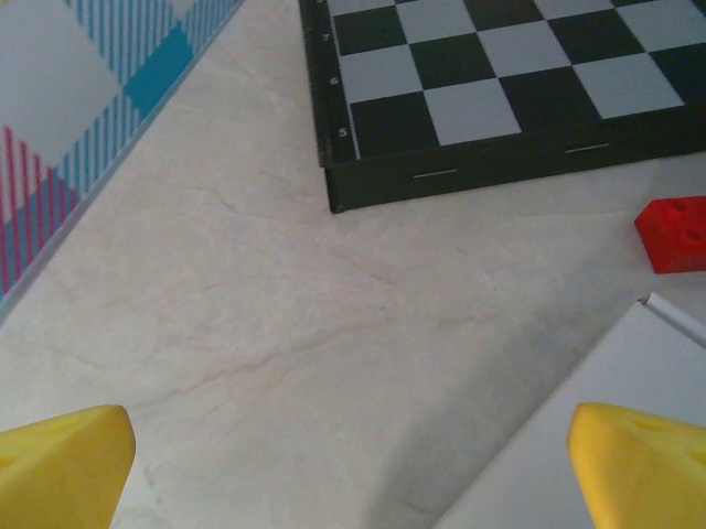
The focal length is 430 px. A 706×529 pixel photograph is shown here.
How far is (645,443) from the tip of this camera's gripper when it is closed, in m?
0.054

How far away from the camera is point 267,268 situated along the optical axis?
0.769 feet

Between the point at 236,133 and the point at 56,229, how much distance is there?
0.154 metres

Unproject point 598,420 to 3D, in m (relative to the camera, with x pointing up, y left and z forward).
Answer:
(-0.030, -0.049, 0.084)

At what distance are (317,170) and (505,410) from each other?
0.546ft

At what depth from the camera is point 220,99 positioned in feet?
0.989

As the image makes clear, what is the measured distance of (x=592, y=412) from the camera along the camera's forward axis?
86mm

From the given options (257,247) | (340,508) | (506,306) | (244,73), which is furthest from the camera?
(244,73)

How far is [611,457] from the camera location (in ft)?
0.263

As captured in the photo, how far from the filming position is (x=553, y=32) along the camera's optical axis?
0.240m

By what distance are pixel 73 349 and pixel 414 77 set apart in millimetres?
230

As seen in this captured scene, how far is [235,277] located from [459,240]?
0.121 meters

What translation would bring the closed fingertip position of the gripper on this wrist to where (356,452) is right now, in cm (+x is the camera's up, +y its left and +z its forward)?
(-4.5, -0.4, 9.3)

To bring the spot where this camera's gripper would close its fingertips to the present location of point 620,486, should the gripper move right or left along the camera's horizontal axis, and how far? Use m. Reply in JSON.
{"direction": "right", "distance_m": 0.049}

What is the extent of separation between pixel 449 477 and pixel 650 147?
19.9 cm

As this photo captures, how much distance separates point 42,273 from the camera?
0.813ft

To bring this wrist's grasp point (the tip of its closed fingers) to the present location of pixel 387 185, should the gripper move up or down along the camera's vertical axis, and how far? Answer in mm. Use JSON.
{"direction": "up", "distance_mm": 78}

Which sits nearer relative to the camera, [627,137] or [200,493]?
[200,493]

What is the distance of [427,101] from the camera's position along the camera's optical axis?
22.4 cm

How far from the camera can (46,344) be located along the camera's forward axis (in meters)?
0.226

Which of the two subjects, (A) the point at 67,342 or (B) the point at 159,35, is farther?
(B) the point at 159,35

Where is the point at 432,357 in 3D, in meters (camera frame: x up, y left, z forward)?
(-0.043, -0.040, 0.202)

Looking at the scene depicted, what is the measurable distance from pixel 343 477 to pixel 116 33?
342 millimetres

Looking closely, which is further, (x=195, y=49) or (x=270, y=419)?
(x=195, y=49)

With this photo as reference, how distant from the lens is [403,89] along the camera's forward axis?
0.754ft

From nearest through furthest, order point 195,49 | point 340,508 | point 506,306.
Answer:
point 340,508 → point 506,306 → point 195,49

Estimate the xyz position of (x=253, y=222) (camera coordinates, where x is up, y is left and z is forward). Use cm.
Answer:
(2.5, 5.4, 25.0)
